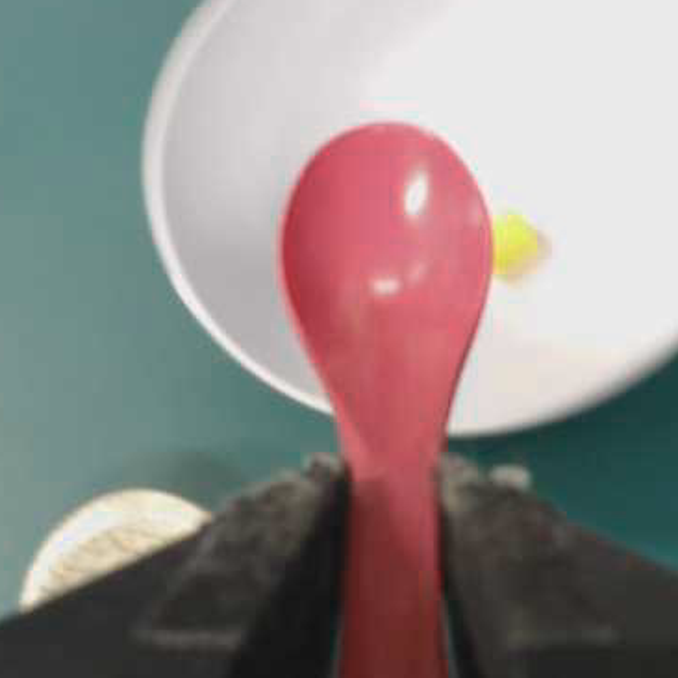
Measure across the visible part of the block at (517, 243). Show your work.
Real span ≈ 1.8 cm
Edge pixels: (516, 213), (519, 274)
Span in pixels = √((519 − 516)² + (274 − 213)²) = 61 px
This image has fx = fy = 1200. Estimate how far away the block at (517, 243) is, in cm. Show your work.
Depth = focal length × real span / span in pixels = 1200 × 1.8 / 61 = 35.4 cm
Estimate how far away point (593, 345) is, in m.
0.309
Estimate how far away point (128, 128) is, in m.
0.381
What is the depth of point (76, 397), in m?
0.361
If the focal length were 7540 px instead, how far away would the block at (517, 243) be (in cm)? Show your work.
Depth = focal length × real span / span in pixels = 7540 × 1.8 / 61 = 222.5 cm
